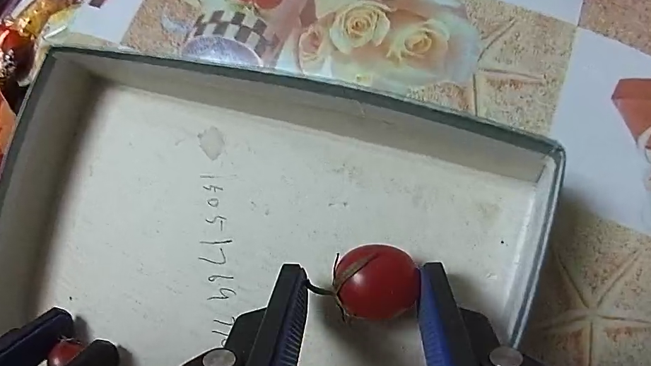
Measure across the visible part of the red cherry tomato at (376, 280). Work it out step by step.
Actual size: about 2.1 cm
Endpoints: (376, 244), (376, 319)
Size in the image = 319 - 244 = 75 px
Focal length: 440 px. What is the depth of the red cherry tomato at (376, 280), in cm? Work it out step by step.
Depth = focal length * actual size / size in the image = 440 * 2.1 / 75 = 12.3 cm
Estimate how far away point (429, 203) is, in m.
0.134
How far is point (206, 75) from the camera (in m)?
0.134
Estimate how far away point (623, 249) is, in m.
0.118
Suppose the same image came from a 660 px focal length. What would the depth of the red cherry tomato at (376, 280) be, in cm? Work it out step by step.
Depth = focal length * actual size / size in the image = 660 * 2.1 / 75 = 18.5 cm
